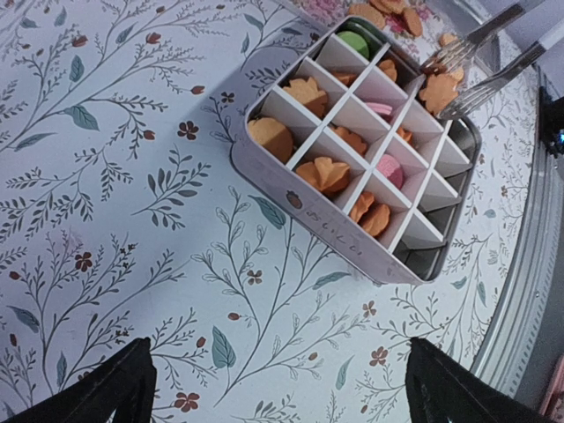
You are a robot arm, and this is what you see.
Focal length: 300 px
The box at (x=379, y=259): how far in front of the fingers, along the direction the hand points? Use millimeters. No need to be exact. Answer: Roughly 105 mm ahead of the tips.
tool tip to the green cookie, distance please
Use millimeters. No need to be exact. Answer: Roughly 271 mm.
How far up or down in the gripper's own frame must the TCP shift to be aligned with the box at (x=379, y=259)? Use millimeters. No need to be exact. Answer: The gripper should go 33 mm down.
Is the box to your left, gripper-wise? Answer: no
